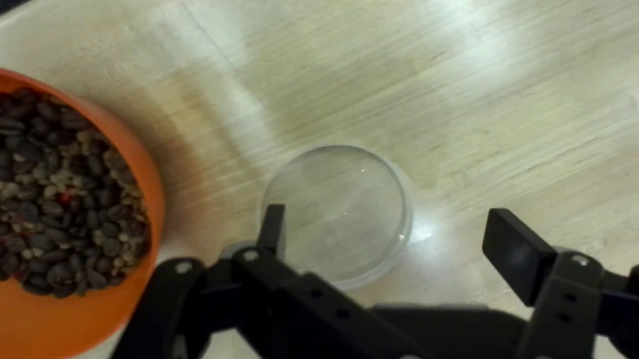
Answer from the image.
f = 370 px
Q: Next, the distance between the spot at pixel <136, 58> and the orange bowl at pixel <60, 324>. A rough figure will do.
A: About 13 cm.
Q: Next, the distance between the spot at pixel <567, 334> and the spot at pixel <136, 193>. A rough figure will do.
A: About 17 cm.
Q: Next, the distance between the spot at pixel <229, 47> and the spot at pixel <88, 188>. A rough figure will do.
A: About 9 cm.
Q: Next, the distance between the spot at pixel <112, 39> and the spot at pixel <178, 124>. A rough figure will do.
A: About 5 cm.
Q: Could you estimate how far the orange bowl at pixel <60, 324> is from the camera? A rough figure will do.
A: About 17 cm.
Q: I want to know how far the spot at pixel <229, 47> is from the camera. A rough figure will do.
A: About 16 cm.
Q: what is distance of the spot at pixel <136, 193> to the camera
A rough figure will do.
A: About 17 cm.
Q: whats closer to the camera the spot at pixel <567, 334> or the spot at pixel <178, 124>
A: The spot at pixel <567, 334>.
